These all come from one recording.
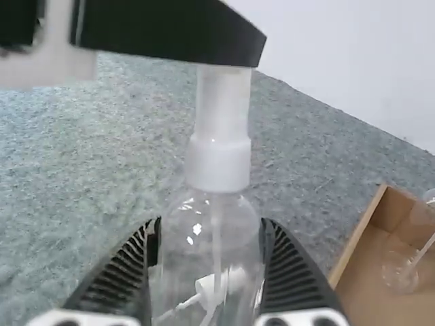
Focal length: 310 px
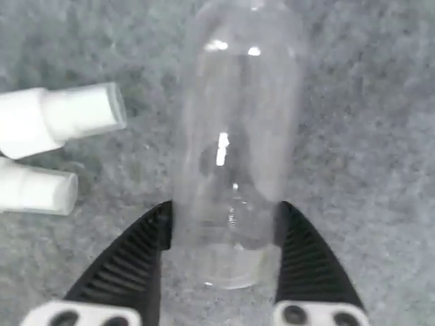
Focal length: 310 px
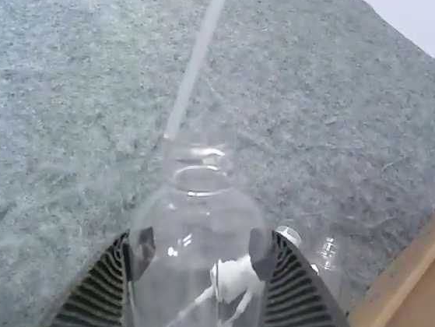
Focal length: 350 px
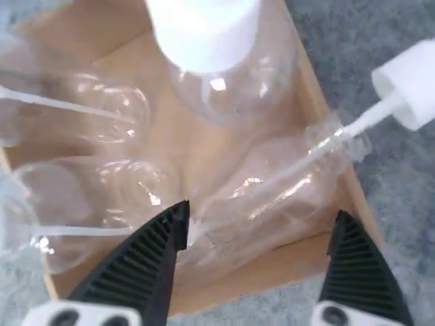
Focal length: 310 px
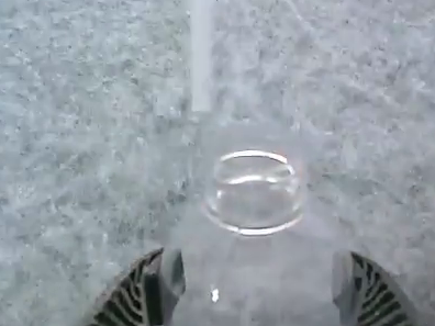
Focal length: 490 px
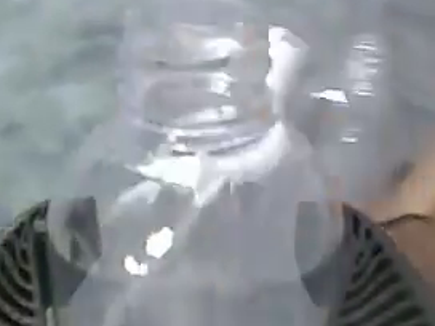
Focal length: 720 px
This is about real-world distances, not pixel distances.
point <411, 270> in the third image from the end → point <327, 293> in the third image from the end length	0.105 m.
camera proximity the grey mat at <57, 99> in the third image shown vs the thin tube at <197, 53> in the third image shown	The grey mat.
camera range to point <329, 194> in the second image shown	0.145 m.
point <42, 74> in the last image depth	0.255 m.
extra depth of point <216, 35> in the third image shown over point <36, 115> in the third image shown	0.099 m.
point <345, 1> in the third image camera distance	0.457 m.
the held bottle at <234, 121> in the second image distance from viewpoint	0.119 m.
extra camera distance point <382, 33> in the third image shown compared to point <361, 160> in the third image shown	0.126 m.
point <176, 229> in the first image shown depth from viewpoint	0.113 m.
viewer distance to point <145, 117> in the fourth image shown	0.225 m.
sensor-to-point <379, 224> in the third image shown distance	0.272 m.
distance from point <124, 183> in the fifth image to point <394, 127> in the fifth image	0.133 m.
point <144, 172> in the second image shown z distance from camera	0.134 m.
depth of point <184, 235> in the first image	0.113 m.
